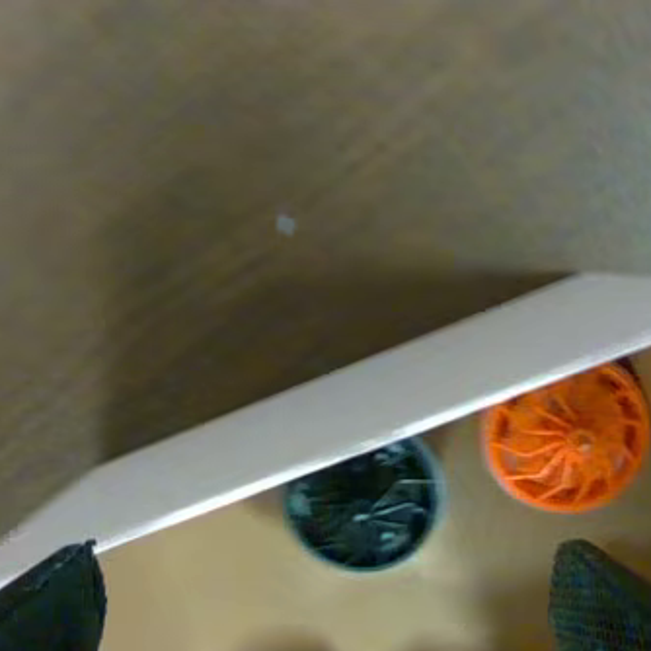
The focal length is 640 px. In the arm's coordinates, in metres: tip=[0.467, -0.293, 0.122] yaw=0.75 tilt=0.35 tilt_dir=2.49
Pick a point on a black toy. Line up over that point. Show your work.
Black toy: at (365, 499)
Spot straight below the gripper: (352, 409)
Error right in the image ~ 0.005 m
Error up in the image ~ -0.024 m
Image right, in the arm's axes = (cos(yaw), sin(yaw)) = (cos(0.75), sin(0.75)) = (0.732, 0.682)
Image up, in the arm's axes = (-sin(yaw), cos(yaw)) = (-0.682, 0.732)
Move = error right * image right + error up * image up = 0.005 * (0.732, 0.682) + (-0.024) * (-0.682, 0.732) = (0.020, -0.014) m
Goal = tip + move = (0.467, -0.293) + (0.020, -0.014) = (0.487, -0.307) m
Distance to move = sqrt(0.020**2 + (-0.014)**2) = 0.024 m
Lined up before the move (within 0.02 m)? 0.024 >= 0.02, so no
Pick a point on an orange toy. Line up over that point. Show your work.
Orange toy: at (570, 437)
Spot straight below the gripper: (352, 409)
Error right in the image ~ 0.068 m
Error up in the image ~ -0.002 m
Image right, in the arm's axes = (cos(yaw), sin(yaw)) = (cos(0.75), sin(0.75)) = (0.732, 0.682)
Image up, in the arm's axes = (-sin(yaw), cos(yaw)) = (-0.682, 0.732)
Move = error right * image right + error up * image up = 0.068 * (0.732, 0.682) + (-0.002) * (-0.682, 0.732) = (0.051, 0.045) m
Goal = tip + move = (0.467, -0.293) + (0.051, 0.045) = (0.518, -0.248) m
Distance to move = sqrt(0.051**2 + 0.045**2) = 0.068 m
Lined up before the move (within 0.02 m)? 0.068 >= 0.02, so no
